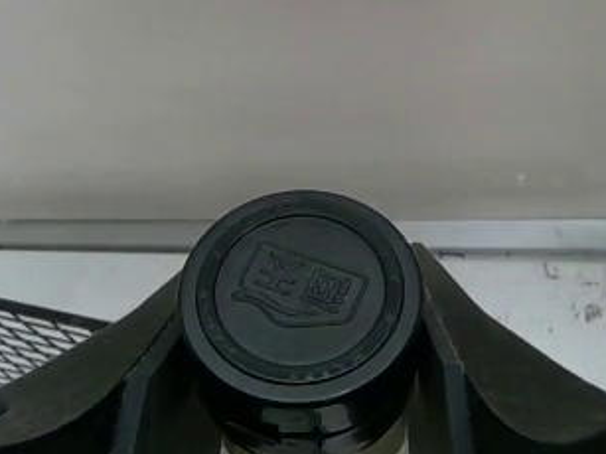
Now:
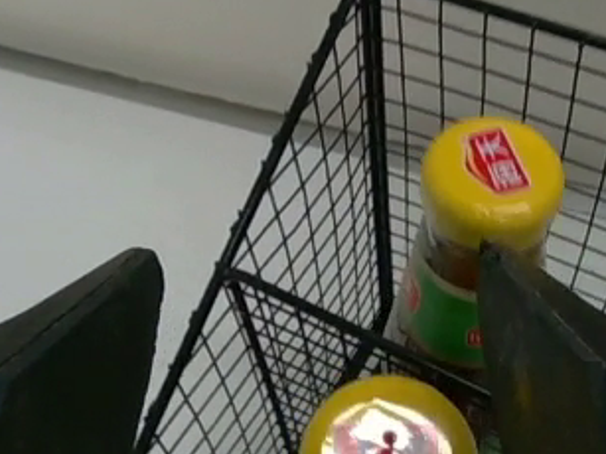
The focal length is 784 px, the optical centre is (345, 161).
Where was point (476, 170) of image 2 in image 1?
moved
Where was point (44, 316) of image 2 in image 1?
on the gripper
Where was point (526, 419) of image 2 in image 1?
on the gripper
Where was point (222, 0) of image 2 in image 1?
out of view
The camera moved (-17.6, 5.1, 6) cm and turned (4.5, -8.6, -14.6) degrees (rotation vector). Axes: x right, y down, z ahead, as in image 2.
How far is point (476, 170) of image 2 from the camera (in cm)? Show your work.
Same point in image 1: it moved, so can't triangulate
Depth by eye: about 17.9 cm
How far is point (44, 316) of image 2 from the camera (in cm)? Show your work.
Same point in image 1: it moves with the camera, so can't triangulate
Depth by eye: about 10.6 cm
